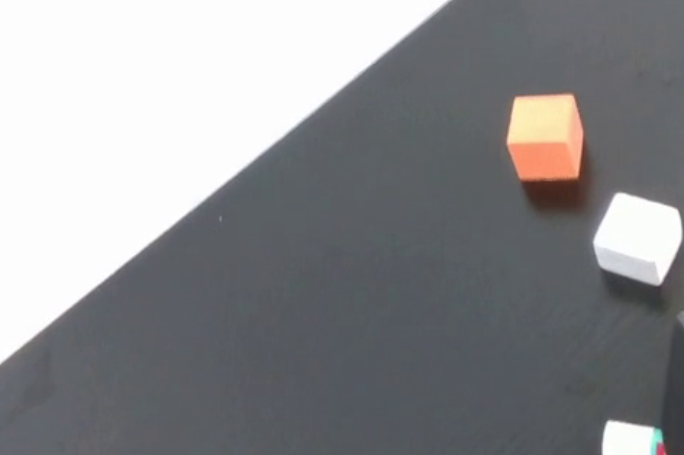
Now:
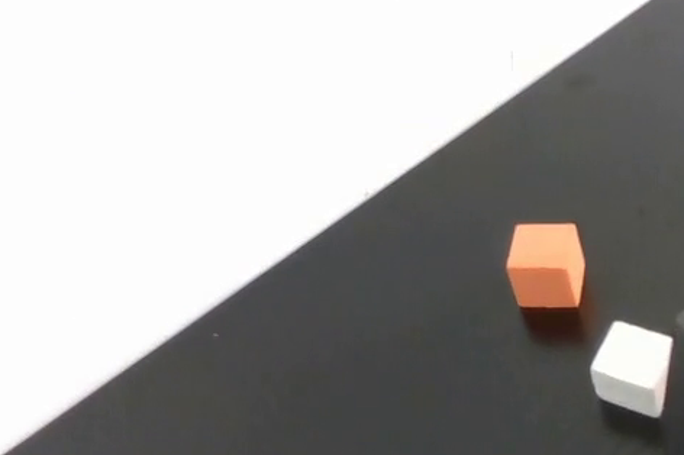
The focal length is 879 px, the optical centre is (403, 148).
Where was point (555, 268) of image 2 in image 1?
[554, 142]
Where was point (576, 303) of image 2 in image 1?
[575, 174]
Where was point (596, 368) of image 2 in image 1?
[598, 243]
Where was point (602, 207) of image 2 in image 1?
[599, 73]
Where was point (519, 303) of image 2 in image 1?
[519, 177]
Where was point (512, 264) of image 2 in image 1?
[511, 139]
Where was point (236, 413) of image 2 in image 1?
[247, 296]
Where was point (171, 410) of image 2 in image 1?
[183, 296]
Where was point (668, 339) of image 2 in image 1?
[669, 211]
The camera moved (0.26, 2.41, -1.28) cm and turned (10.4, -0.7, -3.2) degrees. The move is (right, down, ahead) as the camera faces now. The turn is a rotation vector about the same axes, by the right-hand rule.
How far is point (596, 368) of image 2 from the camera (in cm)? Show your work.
Match in image 1: (598, 243)
Lens distortion: small
With the camera's turn undone = (598, 243) rotated by (-10.4, 0.7, 3.2) degrees = (607, 422)
Shift in y = 422 - 368 = 54 px
Pixels from centre = 422 - 148 = 274 px
Depth = (focal length · move down - pixels from centre · move ahead) / shift = (879 · 2.41 - 274 · (-1.28)) / 54 = (2118.39 - (-350.72)) / 54 = 2469.11 / 54 = 45.7 cm
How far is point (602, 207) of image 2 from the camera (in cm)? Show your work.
Match in image 1: (599, 73)
Lens distortion: small
With the camera's turn undone = (599, 73) rotated by (-10.4, 0.7, 3.2) degrees = (610, 244)
Shift in y = 244 - 207 = 37 px
Pixels from centre = 244 - 148 = 96 px
Depth = (focal length · move down - pixels from centre · move ahead) / shift = (879 · 2.41 - 96 · (-1.28)) / 37 = (2118.39 - (-122.88)) / 37 = 2241.27 / 37 = 60.6 cm
